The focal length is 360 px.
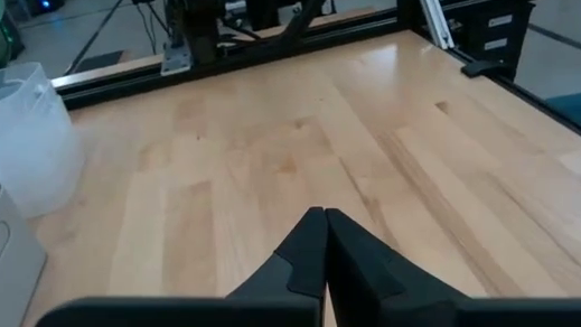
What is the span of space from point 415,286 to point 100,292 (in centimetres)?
31.4

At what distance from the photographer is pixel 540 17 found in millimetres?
2630

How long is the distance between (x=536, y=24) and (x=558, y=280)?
116.65 inches

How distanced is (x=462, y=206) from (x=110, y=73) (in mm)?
669

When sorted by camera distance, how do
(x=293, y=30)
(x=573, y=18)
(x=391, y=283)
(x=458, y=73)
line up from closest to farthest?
(x=391, y=283) < (x=458, y=73) < (x=293, y=30) < (x=573, y=18)

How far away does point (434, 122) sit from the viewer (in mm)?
416

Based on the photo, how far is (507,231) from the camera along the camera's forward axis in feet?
0.937

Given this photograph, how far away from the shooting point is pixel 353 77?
1.764 ft

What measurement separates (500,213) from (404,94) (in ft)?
0.722

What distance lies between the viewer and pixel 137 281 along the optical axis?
30.5cm

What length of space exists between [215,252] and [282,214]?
0.070 meters

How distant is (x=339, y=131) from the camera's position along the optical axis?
433 mm

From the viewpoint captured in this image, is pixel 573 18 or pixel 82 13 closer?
pixel 573 18

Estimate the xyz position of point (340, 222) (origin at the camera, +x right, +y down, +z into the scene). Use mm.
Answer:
(13, 15, 95)

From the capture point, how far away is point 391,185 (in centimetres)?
34.7

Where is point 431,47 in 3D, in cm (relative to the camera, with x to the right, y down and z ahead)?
(22.5, -18.5, 57.8)

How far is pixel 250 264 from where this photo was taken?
300mm

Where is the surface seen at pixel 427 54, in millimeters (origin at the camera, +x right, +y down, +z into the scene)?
(210, -168, 559)

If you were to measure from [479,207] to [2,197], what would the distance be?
405mm

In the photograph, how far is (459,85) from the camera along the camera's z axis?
470 millimetres

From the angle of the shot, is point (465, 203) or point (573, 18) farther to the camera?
point (573, 18)

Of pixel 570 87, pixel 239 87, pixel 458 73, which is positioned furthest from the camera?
pixel 570 87

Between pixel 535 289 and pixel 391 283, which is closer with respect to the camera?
pixel 391 283
